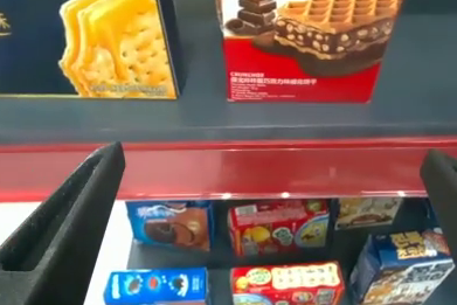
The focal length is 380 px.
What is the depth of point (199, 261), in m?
0.645
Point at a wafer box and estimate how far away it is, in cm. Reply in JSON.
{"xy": [305, 14], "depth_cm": 21.6}
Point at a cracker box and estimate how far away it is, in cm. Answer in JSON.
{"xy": [29, 30], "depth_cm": 23.3}
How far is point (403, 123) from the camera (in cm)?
24.9
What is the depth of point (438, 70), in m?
0.282
